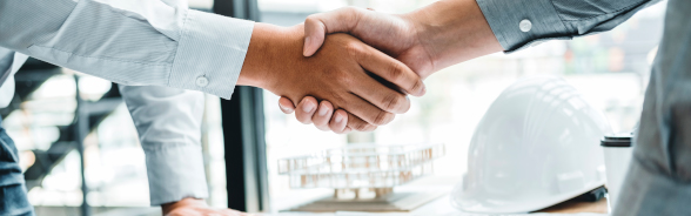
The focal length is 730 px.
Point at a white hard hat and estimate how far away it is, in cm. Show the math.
Position in the image: (532, 149)
Opposite edges: (456, 207), (590, 106)
Size in the image = √((590 - 456)² + (207 - 106)²) = 168 px
Actual size ≈ 23.2 cm
Depth = focal length · actual size / size in the image = 730 · 23.2 / 168 = 100.8 cm
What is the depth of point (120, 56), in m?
0.96
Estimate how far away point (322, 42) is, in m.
1.05
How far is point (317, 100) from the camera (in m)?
1.09
